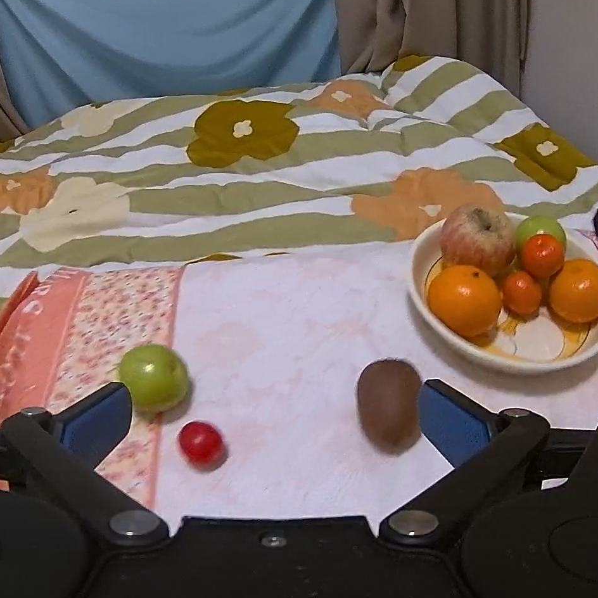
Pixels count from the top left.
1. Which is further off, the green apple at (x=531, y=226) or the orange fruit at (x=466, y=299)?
The green apple is further away.
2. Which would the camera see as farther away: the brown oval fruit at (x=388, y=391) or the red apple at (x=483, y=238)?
The red apple is more distant.
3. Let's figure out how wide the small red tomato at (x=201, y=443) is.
It measures about 0.034m.
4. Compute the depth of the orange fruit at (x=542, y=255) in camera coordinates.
0.353m.
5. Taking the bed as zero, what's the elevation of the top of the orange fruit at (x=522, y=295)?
Its top is 0.039m up.
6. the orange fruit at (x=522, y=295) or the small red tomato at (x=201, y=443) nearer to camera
The small red tomato, it seems.
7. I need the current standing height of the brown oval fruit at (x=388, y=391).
I'd say 0.034m.
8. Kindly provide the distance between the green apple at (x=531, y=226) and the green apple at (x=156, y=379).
It's about 0.355m.
